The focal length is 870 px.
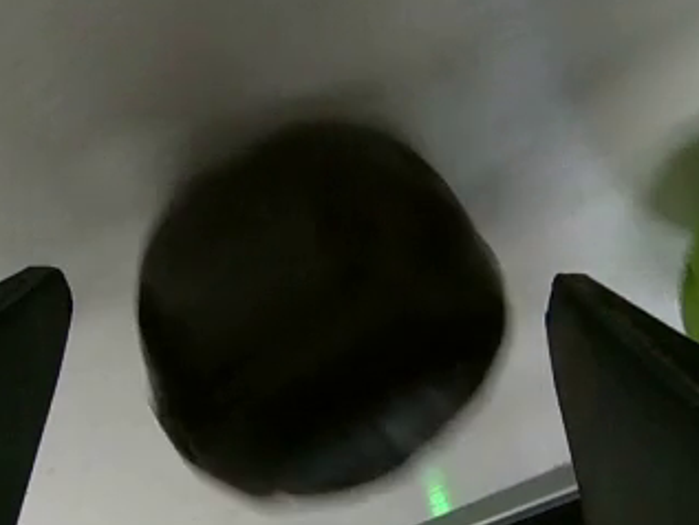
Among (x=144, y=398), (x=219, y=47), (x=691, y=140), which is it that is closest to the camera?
(x=219, y=47)

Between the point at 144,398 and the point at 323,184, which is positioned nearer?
the point at 323,184

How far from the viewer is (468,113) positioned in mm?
152

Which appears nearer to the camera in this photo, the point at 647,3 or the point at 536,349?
the point at 647,3

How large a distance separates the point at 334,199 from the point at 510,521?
0.727 feet

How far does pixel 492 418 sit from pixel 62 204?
0.479ft

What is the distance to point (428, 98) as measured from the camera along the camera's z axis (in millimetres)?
148

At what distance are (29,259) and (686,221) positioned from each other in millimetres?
137

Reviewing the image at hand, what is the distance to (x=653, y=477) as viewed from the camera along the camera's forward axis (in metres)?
0.10

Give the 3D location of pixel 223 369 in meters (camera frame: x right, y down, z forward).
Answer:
(-0.019, 0.016, 0.134)

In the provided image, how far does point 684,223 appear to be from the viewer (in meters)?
0.19

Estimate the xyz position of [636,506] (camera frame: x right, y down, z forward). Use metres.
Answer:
(0.035, 0.030, 0.109)

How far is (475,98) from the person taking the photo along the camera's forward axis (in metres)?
0.15

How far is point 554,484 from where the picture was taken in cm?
30.1

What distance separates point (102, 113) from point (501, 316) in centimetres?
7.3

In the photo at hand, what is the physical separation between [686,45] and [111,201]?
0.345 feet

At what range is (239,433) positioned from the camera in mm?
134

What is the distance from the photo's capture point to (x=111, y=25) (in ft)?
0.41

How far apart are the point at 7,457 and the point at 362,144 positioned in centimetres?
7.4

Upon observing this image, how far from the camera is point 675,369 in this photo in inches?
3.92

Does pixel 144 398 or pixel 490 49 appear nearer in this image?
pixel 490 49

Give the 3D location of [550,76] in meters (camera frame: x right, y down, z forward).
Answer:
(0.035, -0.032, 0.148)

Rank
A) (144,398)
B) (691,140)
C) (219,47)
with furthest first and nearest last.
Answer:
(144,398) → (691,140) → (219,47)
